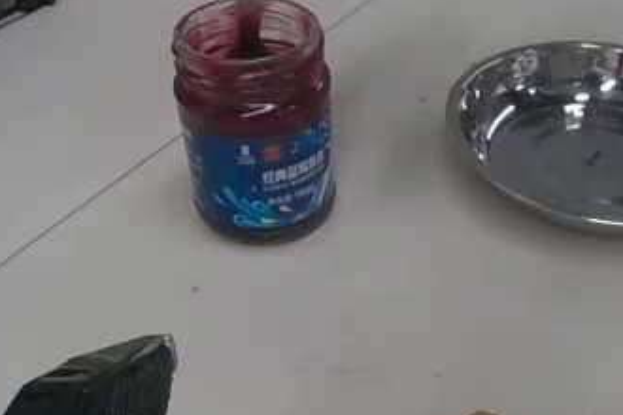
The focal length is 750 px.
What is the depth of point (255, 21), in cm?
26.7
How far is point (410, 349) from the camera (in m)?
0.257
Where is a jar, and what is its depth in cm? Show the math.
Pixel: (253, 112)
Edges: (181, 123), (326, 117)
Apparent size = √((326 - 181)² + (123 - 117)²) = 145 px
True size ≈ 5.1 cm
Distance = focal length × true size / apparent size = 750 × 5.1 / 145 = 26.4 cm
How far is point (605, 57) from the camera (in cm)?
35.7
